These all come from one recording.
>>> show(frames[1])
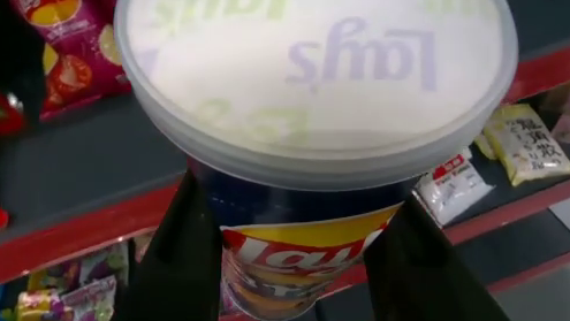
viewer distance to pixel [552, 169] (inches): 30.9
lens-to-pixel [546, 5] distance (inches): 17.8
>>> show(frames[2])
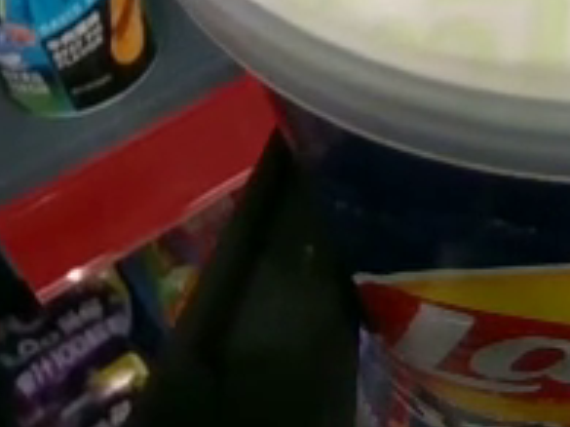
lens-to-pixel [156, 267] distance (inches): 30.7
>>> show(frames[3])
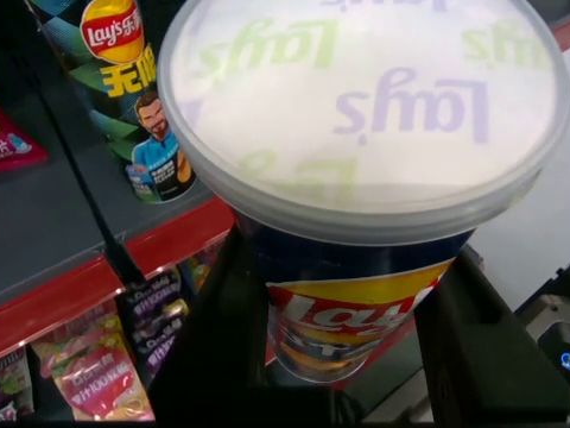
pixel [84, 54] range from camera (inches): 10.1
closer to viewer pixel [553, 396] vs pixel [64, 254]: pixel [553, 396]
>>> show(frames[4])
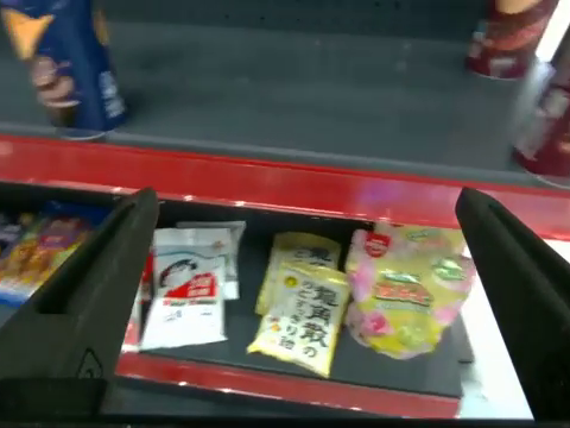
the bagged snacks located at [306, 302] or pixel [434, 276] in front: pixel [434, 276]
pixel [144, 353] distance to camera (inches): 24.5
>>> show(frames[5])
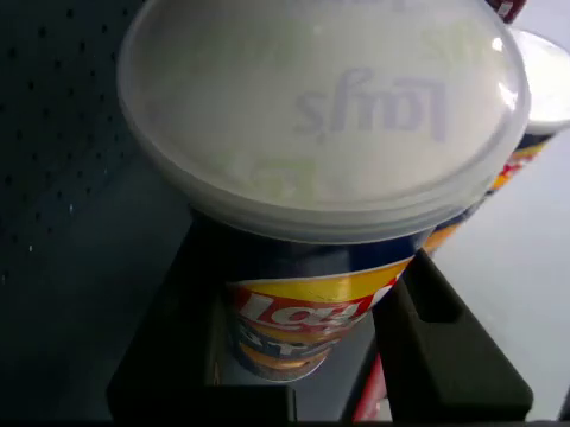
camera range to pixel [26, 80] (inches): 9.9
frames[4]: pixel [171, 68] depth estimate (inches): 17.0
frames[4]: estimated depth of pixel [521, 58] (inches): 16.2
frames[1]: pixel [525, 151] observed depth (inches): 32.0
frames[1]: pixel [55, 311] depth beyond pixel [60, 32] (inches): 11.5
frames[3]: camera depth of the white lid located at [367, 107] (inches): 2.3
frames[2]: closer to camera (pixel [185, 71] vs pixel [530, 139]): pixel [530, 139]
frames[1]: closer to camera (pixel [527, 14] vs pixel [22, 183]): pixel [22, 183]
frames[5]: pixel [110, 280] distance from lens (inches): 12.5
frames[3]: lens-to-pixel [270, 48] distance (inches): 2.6
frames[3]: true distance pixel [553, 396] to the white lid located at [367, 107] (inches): 2.3
